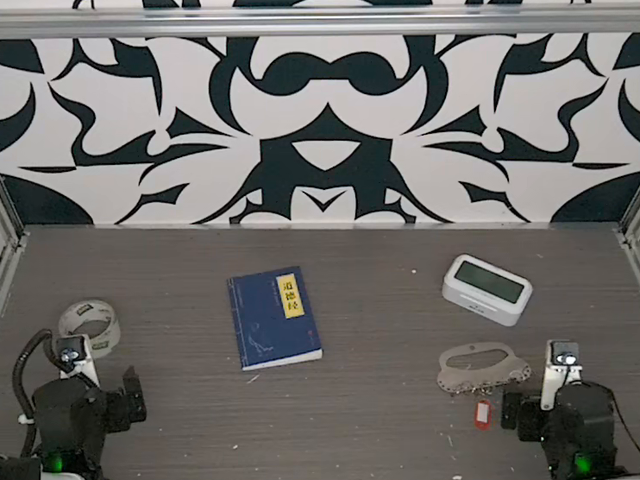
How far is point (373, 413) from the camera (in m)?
0.99
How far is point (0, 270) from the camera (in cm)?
123.6
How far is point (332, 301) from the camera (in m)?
1.12
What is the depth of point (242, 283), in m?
1.13
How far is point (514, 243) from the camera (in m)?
1.26
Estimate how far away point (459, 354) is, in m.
1.06
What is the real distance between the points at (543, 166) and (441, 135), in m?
0.21
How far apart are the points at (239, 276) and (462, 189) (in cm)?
44.8
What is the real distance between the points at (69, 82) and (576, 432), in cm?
88.7
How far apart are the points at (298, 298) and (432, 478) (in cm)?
36.5
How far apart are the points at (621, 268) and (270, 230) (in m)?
0.66
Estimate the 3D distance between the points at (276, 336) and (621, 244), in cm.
68.9
